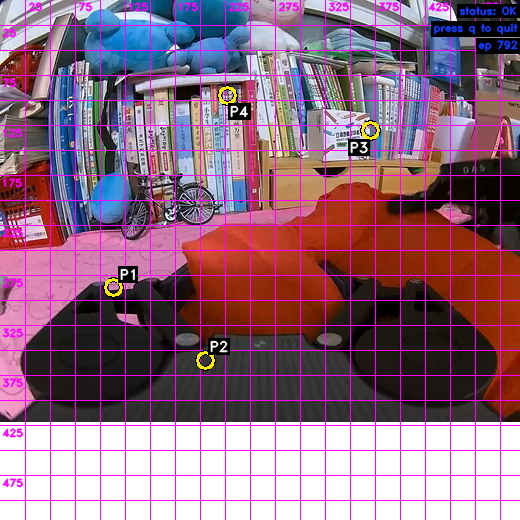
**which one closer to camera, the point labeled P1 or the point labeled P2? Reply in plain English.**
The point labeled P2, I think.

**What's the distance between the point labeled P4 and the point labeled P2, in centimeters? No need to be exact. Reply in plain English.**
Somewhere around 39cm.

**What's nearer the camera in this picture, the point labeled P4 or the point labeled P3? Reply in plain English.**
Closer: the point labeled P4

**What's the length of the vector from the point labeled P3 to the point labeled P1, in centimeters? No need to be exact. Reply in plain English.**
Around 53cm, point to point.

